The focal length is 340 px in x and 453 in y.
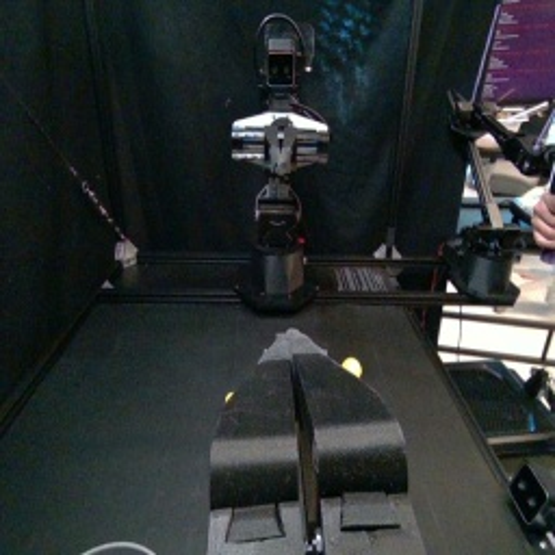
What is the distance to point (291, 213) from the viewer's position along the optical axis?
778 millimetres
